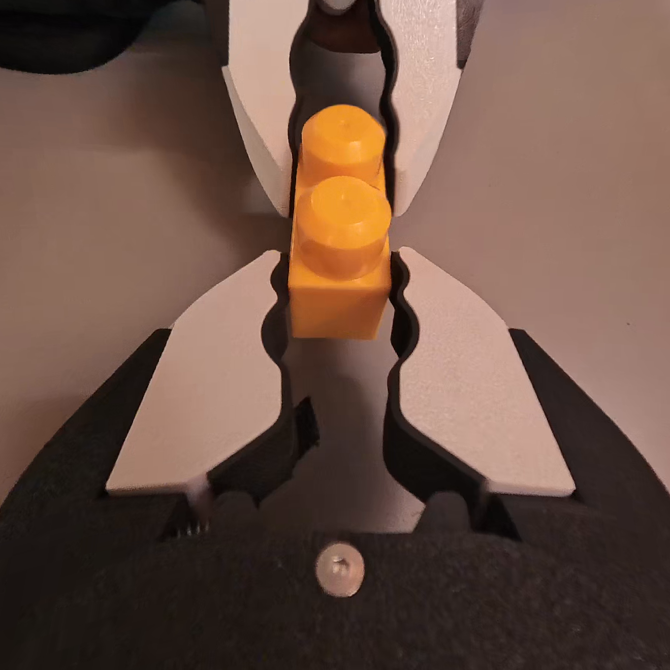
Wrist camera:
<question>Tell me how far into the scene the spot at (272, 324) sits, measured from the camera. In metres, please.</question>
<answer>Around 0.099m.</answer>
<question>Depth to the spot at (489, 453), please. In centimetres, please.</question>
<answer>Maybe 7.0cm.</answer>
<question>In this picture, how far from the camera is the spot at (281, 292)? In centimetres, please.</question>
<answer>Estimated at 12.2cm.</answer>
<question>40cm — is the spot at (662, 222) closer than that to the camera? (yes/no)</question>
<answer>yes</answer>
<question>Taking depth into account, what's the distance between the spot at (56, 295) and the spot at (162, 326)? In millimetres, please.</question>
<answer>Looks like 55mm.</answer>
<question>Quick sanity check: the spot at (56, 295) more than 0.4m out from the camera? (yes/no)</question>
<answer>no</answer>
